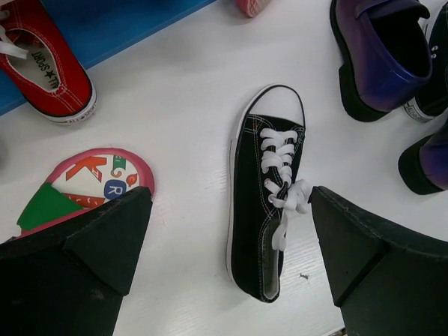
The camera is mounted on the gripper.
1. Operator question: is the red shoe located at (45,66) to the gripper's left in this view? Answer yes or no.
Yes
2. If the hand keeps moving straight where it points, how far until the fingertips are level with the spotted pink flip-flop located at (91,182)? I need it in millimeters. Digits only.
90
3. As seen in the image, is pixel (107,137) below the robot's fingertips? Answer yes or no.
No
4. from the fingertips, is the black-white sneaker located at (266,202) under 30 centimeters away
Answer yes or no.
Yes
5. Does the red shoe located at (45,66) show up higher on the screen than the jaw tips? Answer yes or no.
Yes
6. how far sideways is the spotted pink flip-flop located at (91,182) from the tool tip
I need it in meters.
left: 0.150
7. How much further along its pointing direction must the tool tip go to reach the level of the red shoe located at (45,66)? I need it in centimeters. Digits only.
17.0
